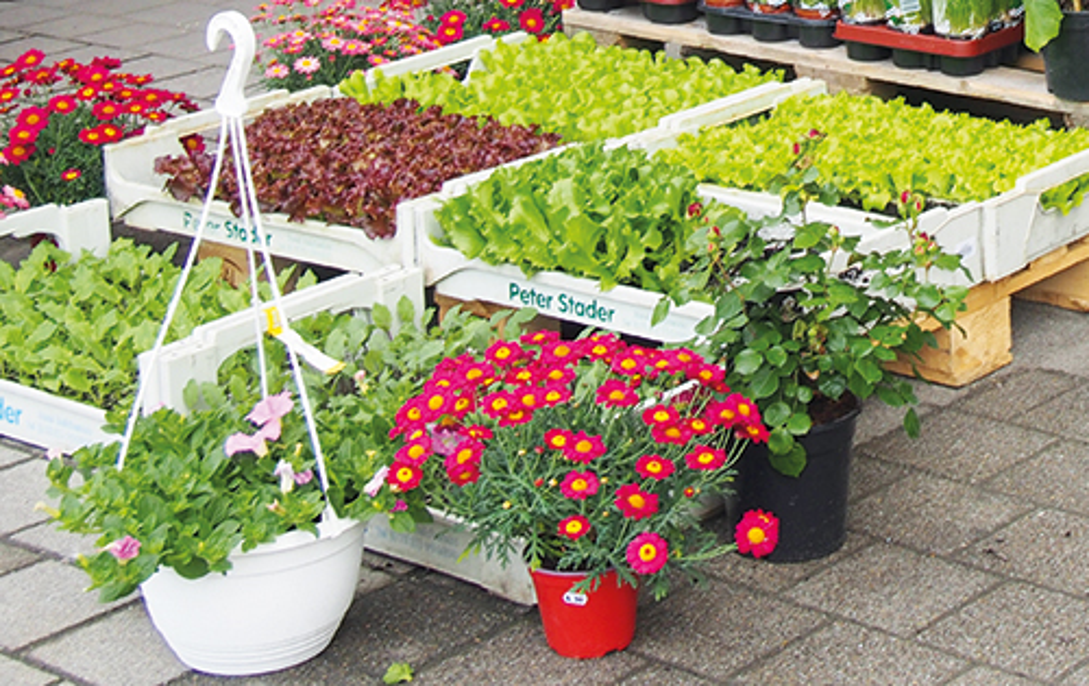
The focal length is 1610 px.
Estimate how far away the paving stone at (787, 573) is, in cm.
359.3
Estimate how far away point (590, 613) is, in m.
3.23
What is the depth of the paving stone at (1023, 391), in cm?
443.0
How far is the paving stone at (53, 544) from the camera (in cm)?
383.0
